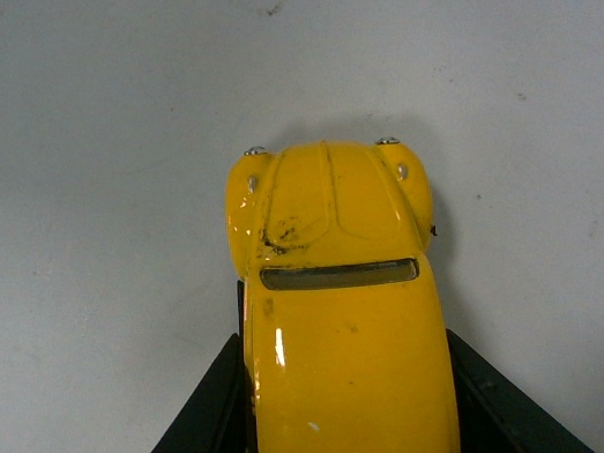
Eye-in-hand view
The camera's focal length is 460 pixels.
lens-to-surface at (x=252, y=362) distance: 7.9 centimetres.
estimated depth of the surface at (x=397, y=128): 13.2 centimetres.
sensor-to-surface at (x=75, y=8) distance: 13.5 centimetres.
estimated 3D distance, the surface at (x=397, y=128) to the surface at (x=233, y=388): 8.8 centimetres.
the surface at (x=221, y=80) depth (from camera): 13.1 centimetres.
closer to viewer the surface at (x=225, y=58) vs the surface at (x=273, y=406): The surface at (x=273, y=406).
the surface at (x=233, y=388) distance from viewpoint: 7.4 centimetres.
